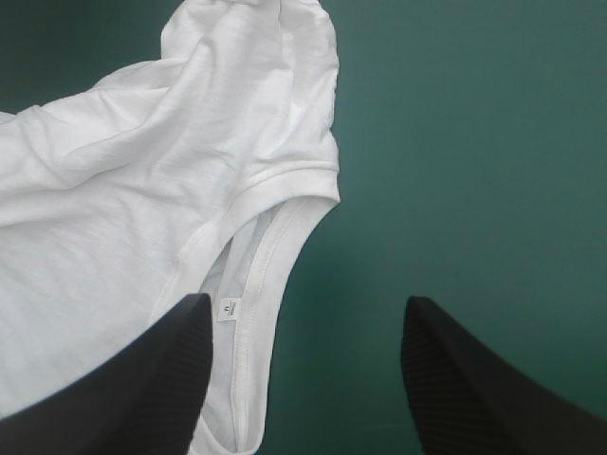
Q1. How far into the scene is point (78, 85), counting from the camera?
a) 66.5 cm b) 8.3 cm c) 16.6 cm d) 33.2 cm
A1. d) 33.2 cm

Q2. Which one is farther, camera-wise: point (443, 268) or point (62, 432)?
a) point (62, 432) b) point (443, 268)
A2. b) point (443, 268)

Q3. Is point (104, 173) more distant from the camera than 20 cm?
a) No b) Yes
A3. b) Yes

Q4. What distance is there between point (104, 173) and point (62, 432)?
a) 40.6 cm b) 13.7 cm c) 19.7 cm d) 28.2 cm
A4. d) 28.2 cm

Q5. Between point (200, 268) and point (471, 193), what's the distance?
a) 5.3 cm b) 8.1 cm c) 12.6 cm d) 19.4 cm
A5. d) 19.4 cm

